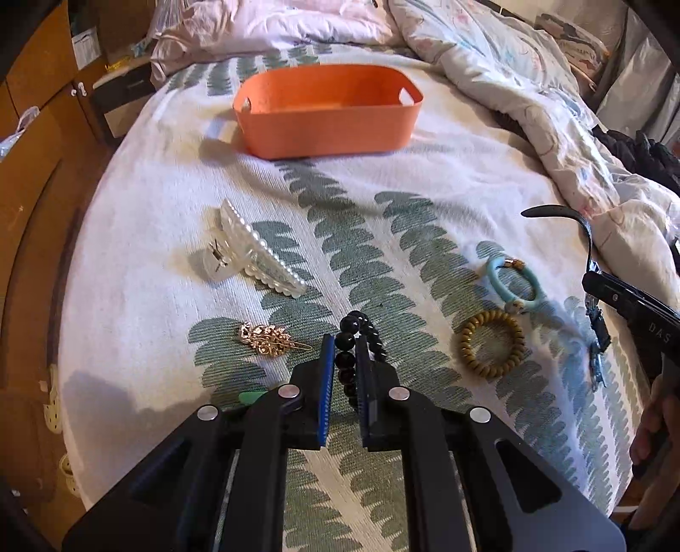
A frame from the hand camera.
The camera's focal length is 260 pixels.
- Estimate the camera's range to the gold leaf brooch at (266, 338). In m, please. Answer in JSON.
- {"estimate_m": 0.173}
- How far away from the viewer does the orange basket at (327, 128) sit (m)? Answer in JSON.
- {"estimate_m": 0.225}
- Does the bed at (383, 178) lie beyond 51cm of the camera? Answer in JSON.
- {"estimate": false}
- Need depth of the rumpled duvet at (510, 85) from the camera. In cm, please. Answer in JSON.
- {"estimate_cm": 34.5}
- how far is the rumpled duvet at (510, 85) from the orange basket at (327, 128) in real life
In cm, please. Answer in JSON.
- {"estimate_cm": 45.5}
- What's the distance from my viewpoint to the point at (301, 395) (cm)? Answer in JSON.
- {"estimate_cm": 7.6}
